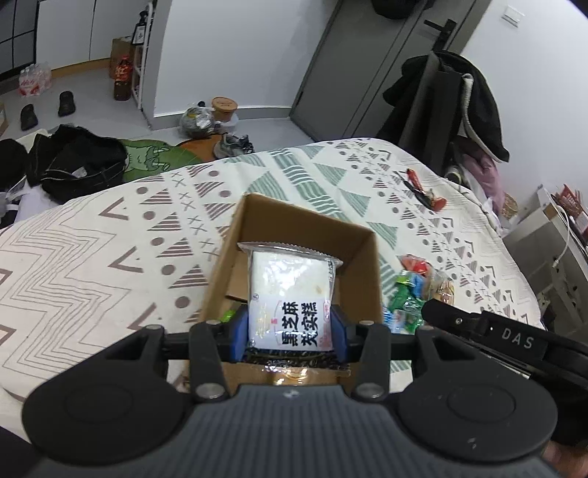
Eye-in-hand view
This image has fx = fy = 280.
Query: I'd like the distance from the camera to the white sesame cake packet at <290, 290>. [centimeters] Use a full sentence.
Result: Seen from the camera, the white sesame cake packet at <290, 290> lies at a depth of 14.4 cm.
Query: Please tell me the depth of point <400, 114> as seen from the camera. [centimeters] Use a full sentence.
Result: Point <400, 114> is at a depth of 85.7 cm.
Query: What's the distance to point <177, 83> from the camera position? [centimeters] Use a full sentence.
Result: Looking through the camera, point <177, 83> is about 108.3 cm away.
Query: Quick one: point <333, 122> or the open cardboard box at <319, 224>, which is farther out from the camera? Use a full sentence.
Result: Comparing how far the open cardboard box at <319, 224> and point <333, 122> are from the camera, the farther is point <333, 122>.
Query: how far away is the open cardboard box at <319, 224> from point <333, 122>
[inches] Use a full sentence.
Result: The real-world distance between point <333, 122> and the open cardboard box at <319, 224> is approximately 55.5 in.
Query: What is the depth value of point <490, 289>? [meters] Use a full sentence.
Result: The distance between the lens and point <490, 289> is 0.491 m.
